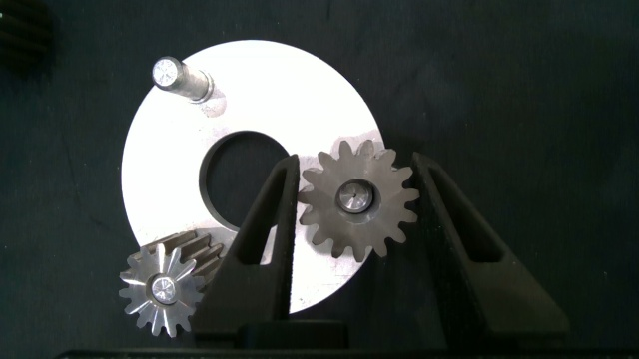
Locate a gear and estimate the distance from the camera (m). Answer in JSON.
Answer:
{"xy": [356, 199], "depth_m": 0.122}

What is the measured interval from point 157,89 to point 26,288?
149 mm

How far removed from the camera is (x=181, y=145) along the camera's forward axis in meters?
0.163

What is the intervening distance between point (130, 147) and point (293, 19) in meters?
0.105

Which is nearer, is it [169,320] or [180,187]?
[169,320]

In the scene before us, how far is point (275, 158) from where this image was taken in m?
0.165

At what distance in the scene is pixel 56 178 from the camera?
0.607 ft

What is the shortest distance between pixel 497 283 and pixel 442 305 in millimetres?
23

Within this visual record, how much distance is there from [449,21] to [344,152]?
9.1 cm

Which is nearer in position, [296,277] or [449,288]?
[449,288]

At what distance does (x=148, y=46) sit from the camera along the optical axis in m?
0.171

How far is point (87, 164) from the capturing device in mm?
182

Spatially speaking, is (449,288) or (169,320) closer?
(449,288)

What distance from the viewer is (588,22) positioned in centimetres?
14.2

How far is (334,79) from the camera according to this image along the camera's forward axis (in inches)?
5.94

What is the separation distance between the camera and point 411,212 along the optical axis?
0.365 ft

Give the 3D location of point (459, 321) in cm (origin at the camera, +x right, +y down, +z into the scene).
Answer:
(3.3, 3.4, 7.7)

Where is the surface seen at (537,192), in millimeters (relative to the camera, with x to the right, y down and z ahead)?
(99, 6, 150)
